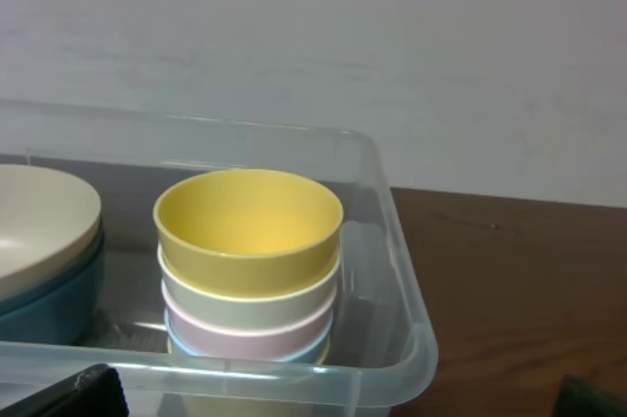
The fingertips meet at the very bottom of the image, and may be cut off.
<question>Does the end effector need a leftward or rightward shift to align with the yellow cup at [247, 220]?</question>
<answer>Left</answer>
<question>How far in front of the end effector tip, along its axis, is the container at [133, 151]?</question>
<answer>Approx. 0.295 meters</answer>
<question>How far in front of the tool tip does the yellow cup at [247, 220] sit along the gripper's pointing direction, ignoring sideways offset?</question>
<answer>Approx. 0.127 meters</answer>
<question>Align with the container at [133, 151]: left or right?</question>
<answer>Left</answer>
